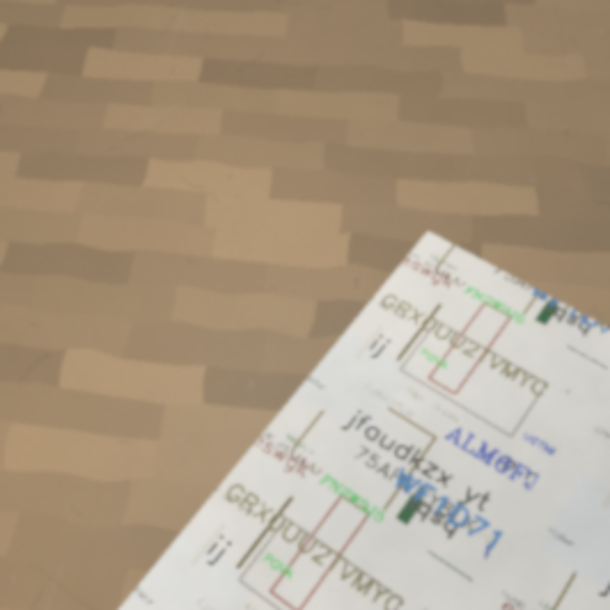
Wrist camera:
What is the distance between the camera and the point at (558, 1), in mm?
528
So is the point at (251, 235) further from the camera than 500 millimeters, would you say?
nope
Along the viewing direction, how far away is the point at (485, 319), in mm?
408
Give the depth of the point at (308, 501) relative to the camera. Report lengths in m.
0.357
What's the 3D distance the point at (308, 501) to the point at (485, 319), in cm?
11.6
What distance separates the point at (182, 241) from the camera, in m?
0.426
